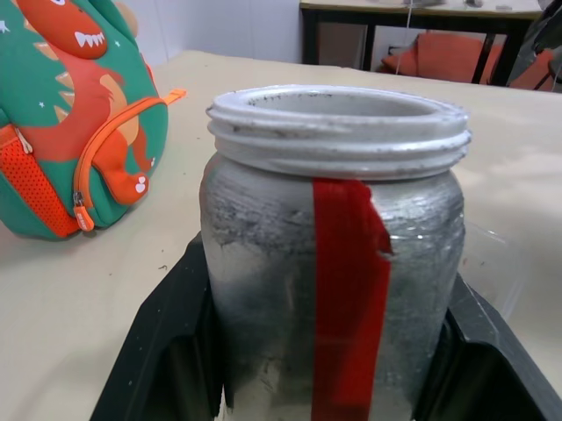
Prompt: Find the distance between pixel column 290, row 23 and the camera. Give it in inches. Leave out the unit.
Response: 39.8

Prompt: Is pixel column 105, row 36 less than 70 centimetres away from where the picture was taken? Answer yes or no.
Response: Yes

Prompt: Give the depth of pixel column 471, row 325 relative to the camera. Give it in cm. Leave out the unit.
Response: 6.0

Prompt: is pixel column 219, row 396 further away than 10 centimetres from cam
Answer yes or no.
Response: No

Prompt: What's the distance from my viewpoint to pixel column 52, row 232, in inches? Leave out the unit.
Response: 12.1

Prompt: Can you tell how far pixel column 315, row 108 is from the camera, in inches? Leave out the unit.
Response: 3.1

